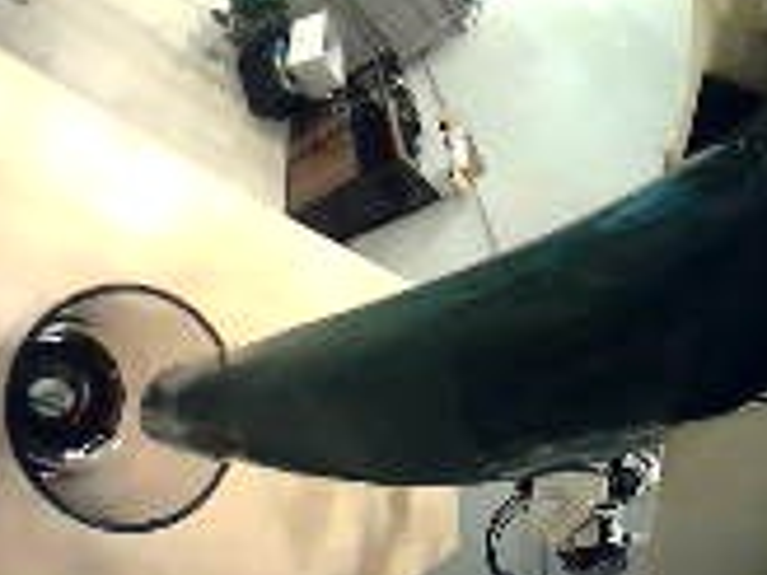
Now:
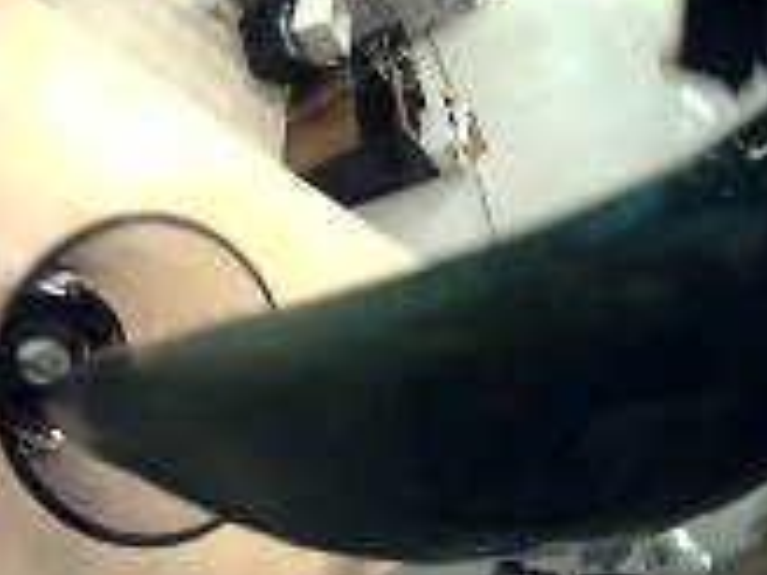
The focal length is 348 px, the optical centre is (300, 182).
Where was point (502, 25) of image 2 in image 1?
[493, 44]
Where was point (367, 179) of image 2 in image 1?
[368, 209]
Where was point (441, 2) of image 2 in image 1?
[432, 26]
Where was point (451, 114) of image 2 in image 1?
[446, 138]
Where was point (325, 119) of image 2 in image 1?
[324, 152]
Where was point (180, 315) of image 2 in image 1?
[164, 360]
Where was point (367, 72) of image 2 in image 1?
[362, 103]
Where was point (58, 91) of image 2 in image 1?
[59, 157]
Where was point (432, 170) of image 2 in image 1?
[432, 195]
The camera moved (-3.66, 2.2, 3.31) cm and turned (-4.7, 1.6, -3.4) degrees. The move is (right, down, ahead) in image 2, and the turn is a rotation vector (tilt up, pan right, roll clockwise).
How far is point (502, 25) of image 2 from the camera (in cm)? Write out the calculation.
Same point in image 1: (493, 44)
Lens distortion: too large to triangulate
Estimated depth ≈ 178.4 cm
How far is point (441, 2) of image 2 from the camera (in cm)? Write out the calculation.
Same point in image 1: (432, 26)
Lens distortion: too large to triangulate
Estimated depth ≈ 197.8 cm
